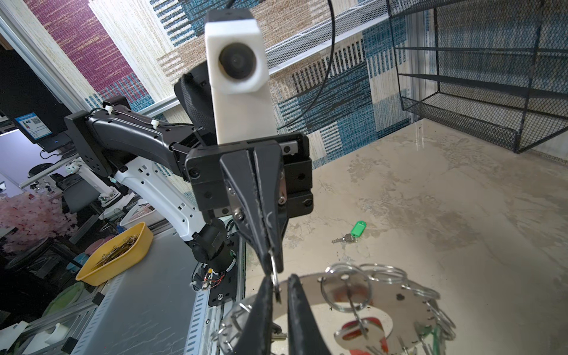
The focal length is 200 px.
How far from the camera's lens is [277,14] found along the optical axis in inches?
22.49

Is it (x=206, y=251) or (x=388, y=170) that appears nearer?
(x=206, y=251)

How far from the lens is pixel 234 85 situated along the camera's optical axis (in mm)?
130

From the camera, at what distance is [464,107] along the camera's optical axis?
1.853 feet

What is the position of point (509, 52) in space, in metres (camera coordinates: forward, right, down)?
(0.434, 0.499, -0.249)

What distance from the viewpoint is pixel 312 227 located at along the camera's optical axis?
1.748 ft

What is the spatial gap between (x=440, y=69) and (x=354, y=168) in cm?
36.9

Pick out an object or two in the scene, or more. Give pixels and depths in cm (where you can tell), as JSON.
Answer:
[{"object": "split ring", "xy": [276, 285]}, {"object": "green key", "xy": [356, 229], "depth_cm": 47.3}]

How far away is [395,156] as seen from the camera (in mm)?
616

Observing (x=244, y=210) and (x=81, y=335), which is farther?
(x=81, y=335)

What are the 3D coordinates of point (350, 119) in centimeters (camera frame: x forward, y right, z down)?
(74.6, 25.8, -19.3)

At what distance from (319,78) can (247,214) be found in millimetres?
654

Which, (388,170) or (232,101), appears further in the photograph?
(388,170)

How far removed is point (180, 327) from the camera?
465 millimetres

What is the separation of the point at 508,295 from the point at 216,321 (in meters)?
0.516

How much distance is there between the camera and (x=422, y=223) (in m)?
0.423

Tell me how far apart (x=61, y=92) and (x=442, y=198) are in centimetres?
104.9

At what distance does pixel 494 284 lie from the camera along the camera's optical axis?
30.5 cm
